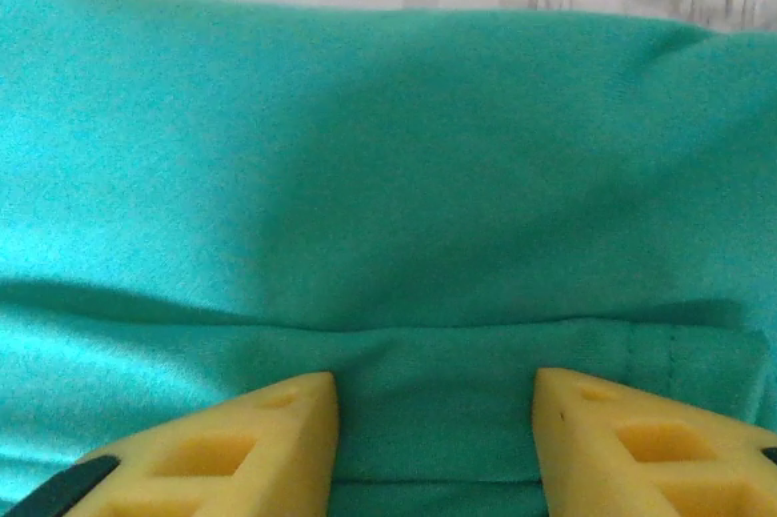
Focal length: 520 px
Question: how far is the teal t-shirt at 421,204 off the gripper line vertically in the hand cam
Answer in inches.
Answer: Move 1.4 inches up.

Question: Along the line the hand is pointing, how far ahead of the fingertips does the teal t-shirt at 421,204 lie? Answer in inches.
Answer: The teal t-shirt at 421,204 is 0.3 inches ahead.

